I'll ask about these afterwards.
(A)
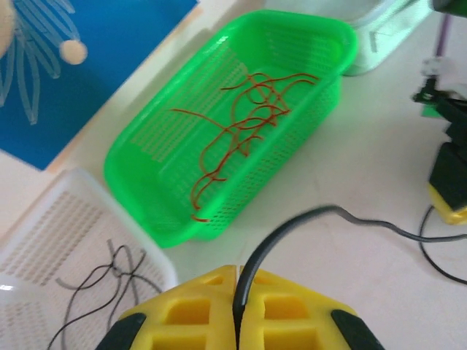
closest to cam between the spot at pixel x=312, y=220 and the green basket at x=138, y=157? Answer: the spot at pixel x=312, y=220
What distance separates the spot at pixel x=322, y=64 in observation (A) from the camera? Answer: 42.0 centimetres
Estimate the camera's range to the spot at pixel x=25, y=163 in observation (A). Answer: 46.8 centimetres
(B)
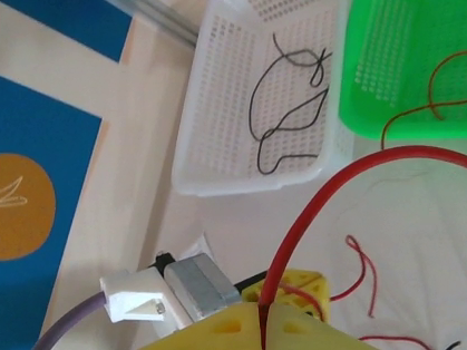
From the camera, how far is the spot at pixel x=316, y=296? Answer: 27.8 centimetres
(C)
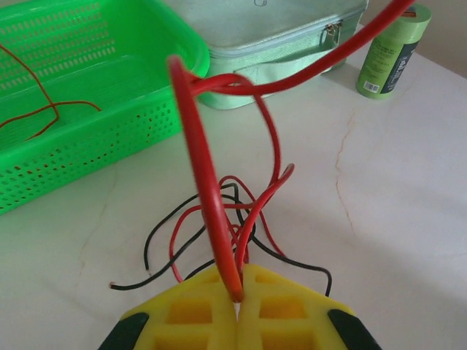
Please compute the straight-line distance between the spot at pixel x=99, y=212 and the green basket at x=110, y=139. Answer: 7.9 centimetres
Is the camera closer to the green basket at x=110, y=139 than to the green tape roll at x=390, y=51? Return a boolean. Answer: true
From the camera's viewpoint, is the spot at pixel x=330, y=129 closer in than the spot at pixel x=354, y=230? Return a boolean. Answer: false
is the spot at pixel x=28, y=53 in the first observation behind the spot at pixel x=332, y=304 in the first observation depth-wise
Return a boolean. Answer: true
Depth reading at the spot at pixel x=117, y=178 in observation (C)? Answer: 32.8 centimetres
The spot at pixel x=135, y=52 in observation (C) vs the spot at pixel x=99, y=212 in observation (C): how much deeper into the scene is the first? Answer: 14.1 centimetres
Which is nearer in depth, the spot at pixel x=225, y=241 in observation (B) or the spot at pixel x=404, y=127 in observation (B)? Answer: the spot at pixel x=404, y=127 in observation (B)
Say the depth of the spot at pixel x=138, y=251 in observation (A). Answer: 45.2 centimetres
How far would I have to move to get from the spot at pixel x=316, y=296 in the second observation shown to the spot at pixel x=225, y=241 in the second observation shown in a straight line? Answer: 37.9 centimetres
